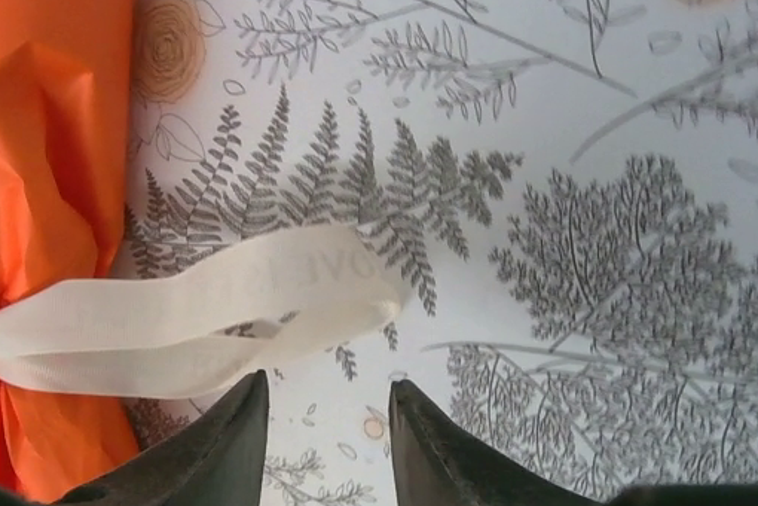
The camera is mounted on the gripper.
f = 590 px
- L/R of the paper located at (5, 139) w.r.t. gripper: Left.
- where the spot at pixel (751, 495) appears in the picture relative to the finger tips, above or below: Below.
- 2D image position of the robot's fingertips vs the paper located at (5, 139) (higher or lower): Lower.
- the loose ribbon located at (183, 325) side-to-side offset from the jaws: 44 millimetres left.
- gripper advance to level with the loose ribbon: 31 millimetres.
